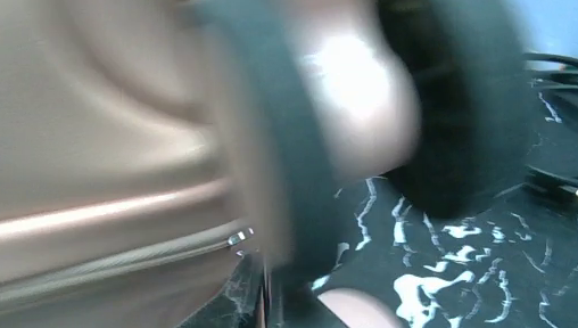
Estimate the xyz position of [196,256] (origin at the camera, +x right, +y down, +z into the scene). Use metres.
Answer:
(-0.028, 0.028, 0.148)

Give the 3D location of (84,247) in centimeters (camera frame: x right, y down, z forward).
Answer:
(-5.5, 2.3, 13.1)

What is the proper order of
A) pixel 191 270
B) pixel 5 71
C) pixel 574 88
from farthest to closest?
1. pixel 574 88
2. pixel 191 270
3. pixel 5 71

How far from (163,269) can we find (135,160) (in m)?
0.036

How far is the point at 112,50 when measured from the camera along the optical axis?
120 millimetres

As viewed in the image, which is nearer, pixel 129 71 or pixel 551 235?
pixel 129 71

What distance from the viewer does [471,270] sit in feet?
0.949

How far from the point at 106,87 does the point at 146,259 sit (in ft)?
0.164

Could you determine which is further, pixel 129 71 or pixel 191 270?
pixel 191 270

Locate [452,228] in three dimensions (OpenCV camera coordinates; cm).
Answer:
(10.4, 4.1, 31.2)

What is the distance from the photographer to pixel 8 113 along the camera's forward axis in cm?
11.4

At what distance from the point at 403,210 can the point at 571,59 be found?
0.259 metres

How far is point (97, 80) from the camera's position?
12.1 cm

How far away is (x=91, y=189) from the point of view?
0.129 meters

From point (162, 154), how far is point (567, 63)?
442 mm

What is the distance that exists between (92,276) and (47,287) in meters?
0.012

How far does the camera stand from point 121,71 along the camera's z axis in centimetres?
12.3

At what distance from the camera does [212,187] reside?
0.144 m

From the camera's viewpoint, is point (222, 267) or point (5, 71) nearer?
point (5, 71)

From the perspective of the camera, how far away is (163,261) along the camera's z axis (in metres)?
0.144

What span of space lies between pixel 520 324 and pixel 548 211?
100 millimetres

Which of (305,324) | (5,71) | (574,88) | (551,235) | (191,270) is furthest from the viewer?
(574,88)

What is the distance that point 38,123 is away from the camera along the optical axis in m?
0.118
